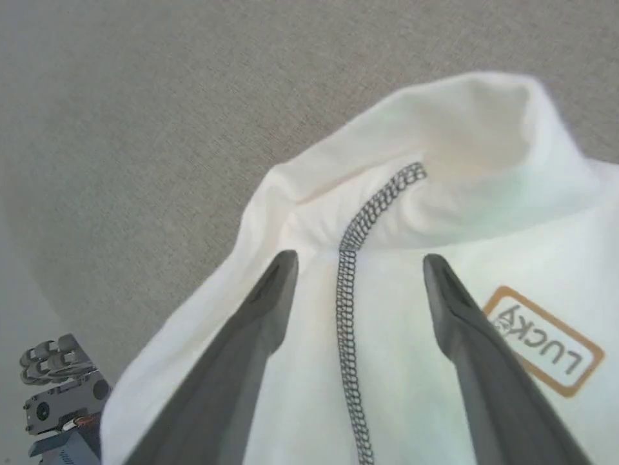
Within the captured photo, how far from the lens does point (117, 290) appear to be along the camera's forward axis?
196 millimetres

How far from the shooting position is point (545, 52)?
0.469 feet

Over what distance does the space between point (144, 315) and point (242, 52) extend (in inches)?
6.45

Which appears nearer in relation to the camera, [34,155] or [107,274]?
[107,274]

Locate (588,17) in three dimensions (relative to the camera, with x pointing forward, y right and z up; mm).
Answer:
(141, 142, 110)

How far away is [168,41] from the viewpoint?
224 mm

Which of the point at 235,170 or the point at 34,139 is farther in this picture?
the point at 34,139

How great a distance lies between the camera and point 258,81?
0.622 ft

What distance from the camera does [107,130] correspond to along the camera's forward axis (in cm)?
22.4

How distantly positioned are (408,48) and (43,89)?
27.2cm

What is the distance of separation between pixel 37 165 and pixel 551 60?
33.0 centimetres

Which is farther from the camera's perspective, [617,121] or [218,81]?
[218,81]

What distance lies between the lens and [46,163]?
239 mm

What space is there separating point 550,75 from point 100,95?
0.911ft

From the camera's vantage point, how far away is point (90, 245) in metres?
0.210

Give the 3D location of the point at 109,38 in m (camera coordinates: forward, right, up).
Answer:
(0.246, -0.147, 0.143)

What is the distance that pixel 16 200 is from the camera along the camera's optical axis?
0.244m

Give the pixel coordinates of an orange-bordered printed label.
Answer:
[541, 340]
